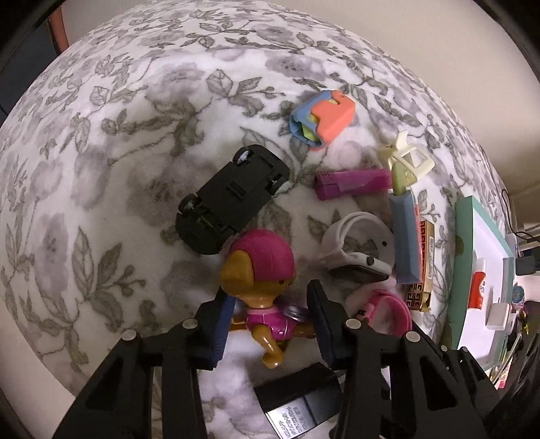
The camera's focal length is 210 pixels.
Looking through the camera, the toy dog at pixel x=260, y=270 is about 9.6 cm away.
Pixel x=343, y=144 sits 16.8 cm from the camera.
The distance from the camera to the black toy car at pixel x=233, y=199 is 11.4 cm.
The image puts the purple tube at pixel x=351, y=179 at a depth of 14.9 cm.
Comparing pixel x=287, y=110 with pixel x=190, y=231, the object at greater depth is pixel x=287, y=110.
